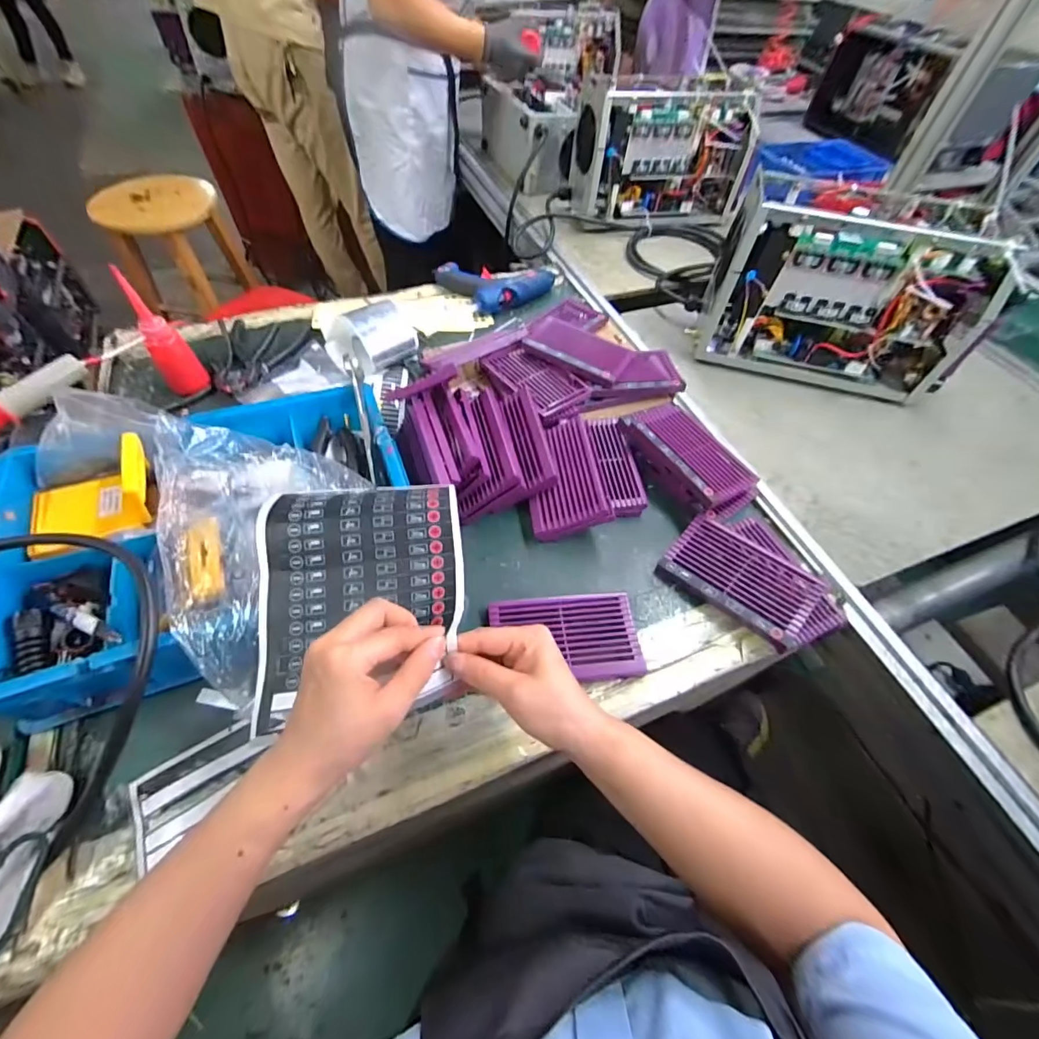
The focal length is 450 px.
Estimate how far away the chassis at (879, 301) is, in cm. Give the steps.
Endpoints: (716, 259), (999, 320)
Actual span ~ 44.5 cm
Span in pixels = sqrt((999 - 716)**2 + (320 - 259)**2) = 289 px
Distance = focal length * actual span / span in pixels = 450 * 44.5 / 289 = 69.3 cm
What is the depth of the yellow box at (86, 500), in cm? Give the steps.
Endpoints: (31, 510), (148, 477)
Actual span ~ 12.1 cm
Span in pixels = sqrt((148 - 31)**2 + (510 - 477)**2) = 122 px
Distance = focal length * actual span / span in pixels = 450 * 12.1 / 122 = 44.6 cm
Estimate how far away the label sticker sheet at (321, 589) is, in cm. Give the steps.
Endpoints: (279, 495), (279, 730)
Actual span ~ 20.0 cm
Span in pixels = 730 - 495 = 235 px
Distance = focal length * actual span / span in pixels = 450 * 20.0 / 235 = 38.3 cm
